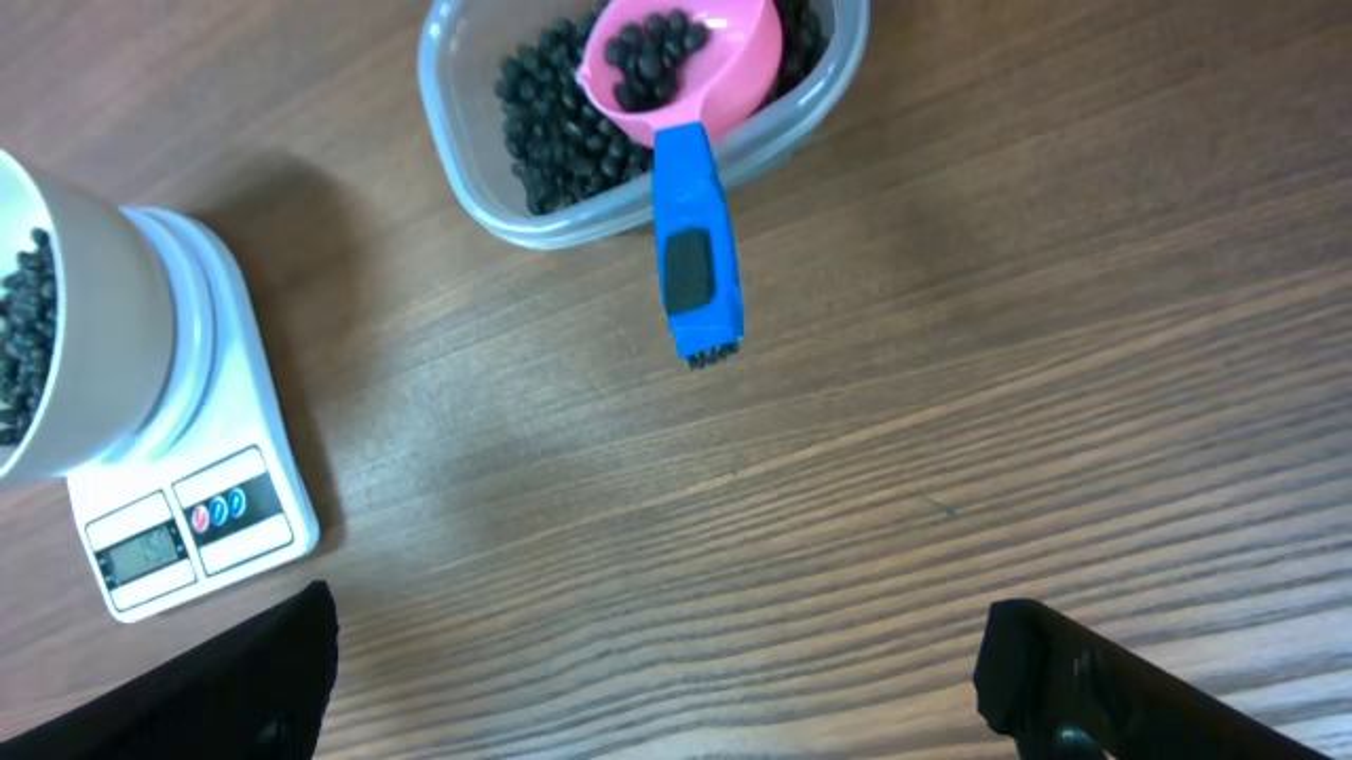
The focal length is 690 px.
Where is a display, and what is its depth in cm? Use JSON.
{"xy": [148, 549], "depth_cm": 37.7}
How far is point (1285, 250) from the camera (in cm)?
23.8
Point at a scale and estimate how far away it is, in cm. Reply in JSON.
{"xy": [191, 503], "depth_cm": 36.5}
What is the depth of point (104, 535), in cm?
38.5
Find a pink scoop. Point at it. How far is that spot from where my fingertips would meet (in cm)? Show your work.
Where the fingertips would meet: pixel (667, 630), depth ~ 9.5 cm
Pink scoop: pixel (729, 70), depth ~ 22.5 cm
Ahead = object depth - fingertip depth = 22.5 - 9.5 = 13.0 cm
Right of the fingertips ~ 2.0 cm
Down from the fingertips ~ -13.7 cm
Distance = sqrt(ahead**2 + right**2 + down**2) = sqrt(13.0**2 + 2.0**2 + (-13.7)**2) = 19.0 cm
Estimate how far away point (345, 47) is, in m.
0.368
